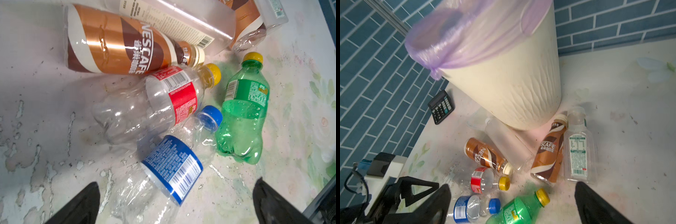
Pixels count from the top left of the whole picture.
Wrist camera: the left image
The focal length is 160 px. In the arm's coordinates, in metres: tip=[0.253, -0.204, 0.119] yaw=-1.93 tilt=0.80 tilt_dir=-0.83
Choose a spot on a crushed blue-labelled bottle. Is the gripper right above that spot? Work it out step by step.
Crushed blue-labelled bottle: pixel (172, 167)
Spot straight below the gripper: (143, 168)
Gap right in the picture ≈ 0.024 m
Gap up in the picture ≈ 0.001 m
Picture right, in the arm's axes = (cos(yaw), sin(yaw)) = (cos(-1.93), sin(-1.93)) = (-0.352, -0.936)
Picture up, in the arm's axes = (-sin(yaw), cos(yaw)) = (0.936, -0.352)
Move = gap right × picture right + gap up × picture up = 0.024 × (-0.352, -0.936) + 0.001 × (0.936, -0.352) = (-0.008, -0.023) m
New position = tip + move = (0.253, -0.204) + (-0.008, -0.023) = (0.245, -0.227) m
Distance to move = √((-0.008)² + (-0.023)²) = 0.024 m
Lined up (within 0.02 m)? 0.024 ≥ 0.02, so no
